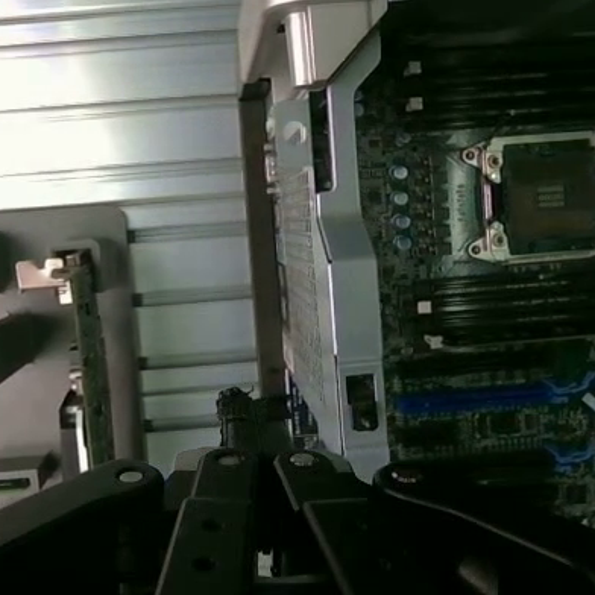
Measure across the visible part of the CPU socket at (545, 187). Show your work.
Actual span ≈ 7.4 cm
Endpoints: (543, 135), (550, 259)
Span in the image = √((550 - 543)² + (259 - 135)²) = 124 px
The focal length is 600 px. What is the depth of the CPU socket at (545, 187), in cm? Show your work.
Distance = focal length × actual span / span in the image = 600 × 7.4 / 124 = 35.8 cm
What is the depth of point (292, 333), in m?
0.310
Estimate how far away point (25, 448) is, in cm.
36.8
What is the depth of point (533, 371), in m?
0.355
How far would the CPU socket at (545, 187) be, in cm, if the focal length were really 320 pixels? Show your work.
Distance = focal length × actual span / span in the image = 320 × 7.4 / 124 = 19.1 cm
